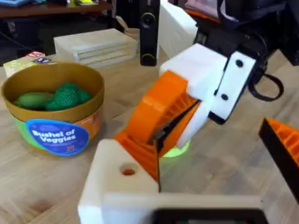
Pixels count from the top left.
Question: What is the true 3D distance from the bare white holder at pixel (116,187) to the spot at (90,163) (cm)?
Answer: 26.4 centimeters.

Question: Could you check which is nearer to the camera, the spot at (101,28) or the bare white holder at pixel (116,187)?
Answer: The bare white holder at pixel (116,187).

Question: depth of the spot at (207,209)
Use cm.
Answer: 8.1 centimeters.

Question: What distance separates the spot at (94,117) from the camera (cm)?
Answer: 33.4 centimeters.

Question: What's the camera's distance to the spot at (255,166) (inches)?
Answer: 14.7 inches.

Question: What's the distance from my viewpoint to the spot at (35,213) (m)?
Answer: 0.283 meters.

